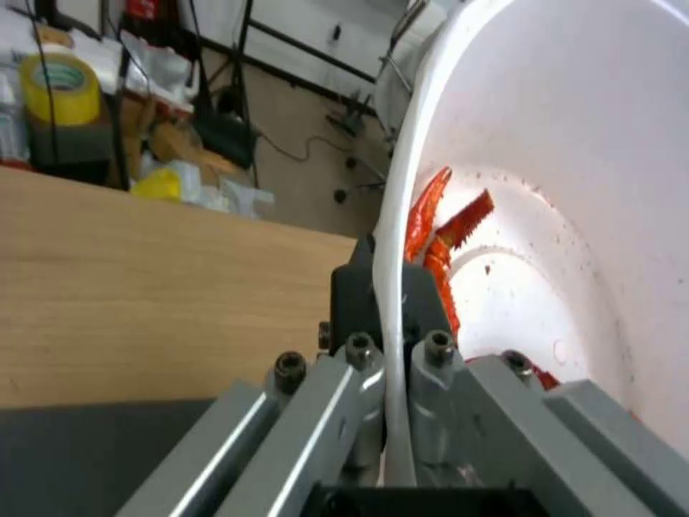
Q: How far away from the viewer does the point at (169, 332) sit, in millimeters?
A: about 444 millimetres
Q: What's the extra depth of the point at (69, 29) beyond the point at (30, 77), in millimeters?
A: about 298 millimetres
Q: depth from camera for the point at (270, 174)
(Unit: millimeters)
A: about 2018 millimetres
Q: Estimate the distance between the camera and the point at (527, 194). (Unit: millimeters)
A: about 235 millimetres
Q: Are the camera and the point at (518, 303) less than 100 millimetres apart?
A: no
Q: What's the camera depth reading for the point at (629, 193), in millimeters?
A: about 218 millimetres
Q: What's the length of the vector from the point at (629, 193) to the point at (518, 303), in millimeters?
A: about 87 millimetres
